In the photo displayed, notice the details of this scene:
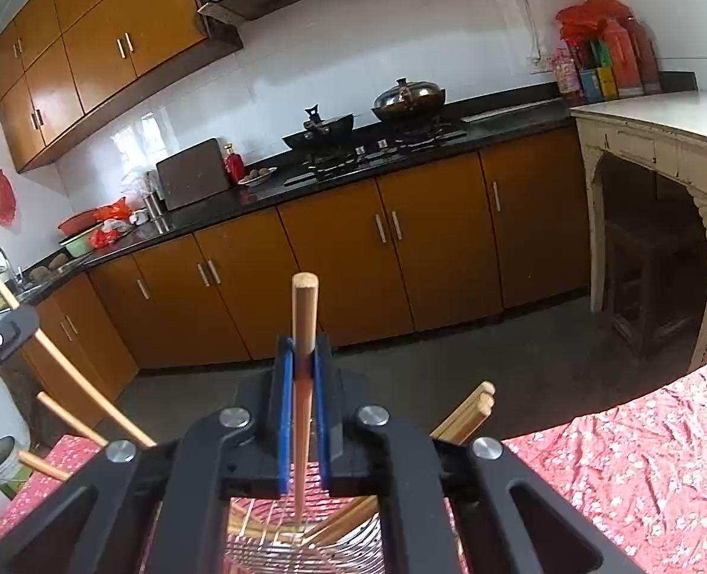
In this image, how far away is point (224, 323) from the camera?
1.582 m

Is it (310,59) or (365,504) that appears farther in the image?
(310,59)

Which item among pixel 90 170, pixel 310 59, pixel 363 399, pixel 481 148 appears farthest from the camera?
pixel 90 170

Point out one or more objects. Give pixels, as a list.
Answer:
- worn white side table (687, 130)

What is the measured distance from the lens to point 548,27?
1316mm

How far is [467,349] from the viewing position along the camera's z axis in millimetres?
1403

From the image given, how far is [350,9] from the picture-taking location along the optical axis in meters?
1.393

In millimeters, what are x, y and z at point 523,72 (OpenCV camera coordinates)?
(886, -1018, 1453)

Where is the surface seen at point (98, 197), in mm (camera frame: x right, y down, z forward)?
(-1673, -577, 1957)

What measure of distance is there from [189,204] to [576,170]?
1.867 m

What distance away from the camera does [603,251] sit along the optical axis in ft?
3.840

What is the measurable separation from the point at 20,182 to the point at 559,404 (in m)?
3.011

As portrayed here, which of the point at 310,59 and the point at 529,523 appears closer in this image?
the point at 529,523

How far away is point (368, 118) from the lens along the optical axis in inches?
64.76

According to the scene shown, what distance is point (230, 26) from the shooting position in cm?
138.7

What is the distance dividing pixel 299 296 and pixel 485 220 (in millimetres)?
1287

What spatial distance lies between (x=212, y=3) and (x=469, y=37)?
1183mm

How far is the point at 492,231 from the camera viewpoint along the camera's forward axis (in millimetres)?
1283
